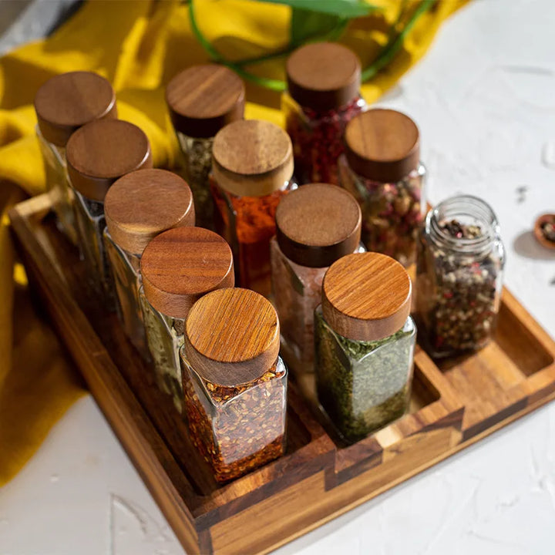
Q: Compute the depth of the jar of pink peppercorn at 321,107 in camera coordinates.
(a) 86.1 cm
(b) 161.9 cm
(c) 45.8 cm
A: a
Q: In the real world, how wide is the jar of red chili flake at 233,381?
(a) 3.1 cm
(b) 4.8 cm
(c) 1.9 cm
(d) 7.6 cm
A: b
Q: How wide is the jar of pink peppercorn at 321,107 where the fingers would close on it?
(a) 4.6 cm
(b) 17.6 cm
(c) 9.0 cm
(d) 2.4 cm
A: a
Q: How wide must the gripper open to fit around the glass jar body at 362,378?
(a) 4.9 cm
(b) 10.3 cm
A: a
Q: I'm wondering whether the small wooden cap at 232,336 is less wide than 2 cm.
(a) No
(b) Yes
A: a
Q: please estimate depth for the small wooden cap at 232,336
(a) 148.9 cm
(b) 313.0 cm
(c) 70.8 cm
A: c
